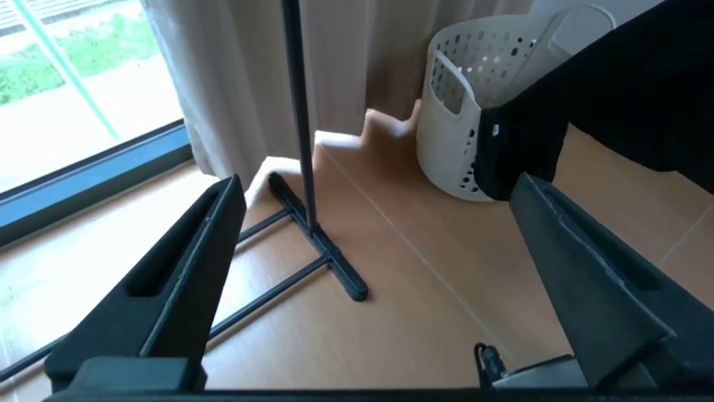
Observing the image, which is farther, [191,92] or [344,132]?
[344,132]

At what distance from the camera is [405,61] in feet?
3.02

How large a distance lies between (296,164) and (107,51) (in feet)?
1.63

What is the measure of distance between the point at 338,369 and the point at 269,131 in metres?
0.55

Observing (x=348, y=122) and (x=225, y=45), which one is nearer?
(x=225, y=45)

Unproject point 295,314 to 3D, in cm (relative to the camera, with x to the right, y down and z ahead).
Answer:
(-11.9, 24.1, 78.0)

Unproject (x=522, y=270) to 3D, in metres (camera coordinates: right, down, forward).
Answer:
(0.405, 0.164, 0.856)

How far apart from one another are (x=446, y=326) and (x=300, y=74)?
589mm

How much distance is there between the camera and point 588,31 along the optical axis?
0.85m

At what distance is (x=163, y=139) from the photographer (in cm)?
96.1

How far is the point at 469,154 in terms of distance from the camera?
781 millimetres

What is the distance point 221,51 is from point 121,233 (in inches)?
19.99

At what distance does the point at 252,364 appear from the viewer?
0.72 meters

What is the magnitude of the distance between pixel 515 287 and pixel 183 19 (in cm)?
84.3

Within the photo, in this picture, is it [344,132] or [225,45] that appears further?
[344,132]

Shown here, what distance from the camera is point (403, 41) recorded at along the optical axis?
0.88 meters

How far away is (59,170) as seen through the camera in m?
0.88

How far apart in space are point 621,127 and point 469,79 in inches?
16.08

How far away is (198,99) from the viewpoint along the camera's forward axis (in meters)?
0.69

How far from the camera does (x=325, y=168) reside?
3.281ft

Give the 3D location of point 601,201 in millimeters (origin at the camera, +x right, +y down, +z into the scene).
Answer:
(683, 1, 983)
